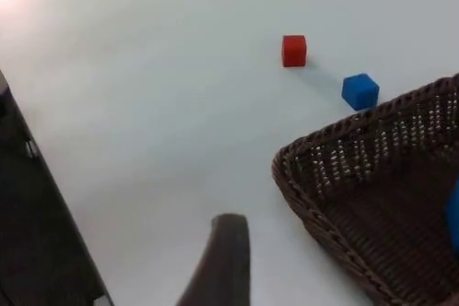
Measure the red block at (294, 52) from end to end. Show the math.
Physical size ≈ 4.0 cm
Edges: (294, 35), (294, 66)
Apparent size = 66 - 35 = 31 px
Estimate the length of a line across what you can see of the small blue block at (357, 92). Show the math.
Physical size ≈ 4.1 cm
Edges: (342, 92), (378, 92)
Apparent size = 378 - 342 = 36 px
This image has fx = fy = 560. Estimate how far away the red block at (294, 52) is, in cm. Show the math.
Depth = focal length * physical size / apparent size = 560 * 4.0 / 31 = 72.3 cm
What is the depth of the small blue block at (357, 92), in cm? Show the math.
Depth = focal length * physical size / apparent size = 560 * 4.1 / 36 = 63.8 cm
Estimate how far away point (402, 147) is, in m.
0.555
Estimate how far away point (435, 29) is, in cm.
78.2
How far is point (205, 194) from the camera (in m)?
0.551
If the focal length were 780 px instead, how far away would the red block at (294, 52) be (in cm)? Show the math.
Depth = focal length * physical size / apparent size = 780 * 4.0 / 31 = 100.6 cm
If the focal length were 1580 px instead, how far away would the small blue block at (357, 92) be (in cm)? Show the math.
Depth = focal length * physical size / apparent size = 1580 * 4.1 / 36 = 179.9 cm
